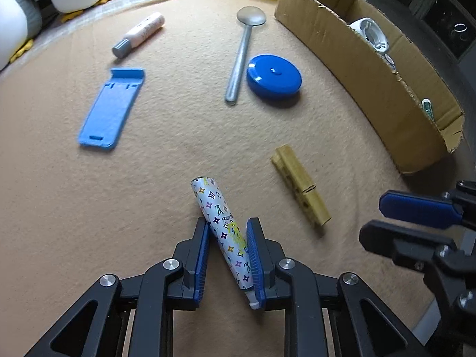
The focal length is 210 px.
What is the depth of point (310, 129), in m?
0.161
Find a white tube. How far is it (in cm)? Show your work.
Location: (224, 234)
Endpoints: (219, 247), (242, 236)
Size in the image = sqrt((242 - 219)**2 + (247 - 236)**2) = 25 px
Real size ~ 1.4 cm
Depth = focal length * real size / size in the image = 210 * 1.4 / 25 = 11.8 cm
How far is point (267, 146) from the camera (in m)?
0.151
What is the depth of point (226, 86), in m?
0.168
